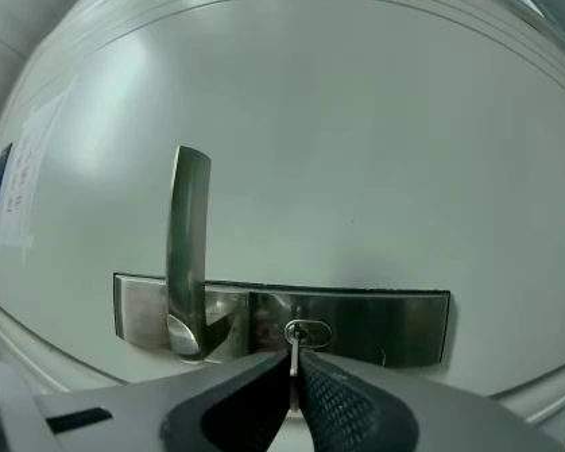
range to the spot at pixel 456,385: 12.7 centimeters
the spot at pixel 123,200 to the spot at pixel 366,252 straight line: 25.2 centimeters
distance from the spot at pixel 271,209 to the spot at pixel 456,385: 25.8 centimeters
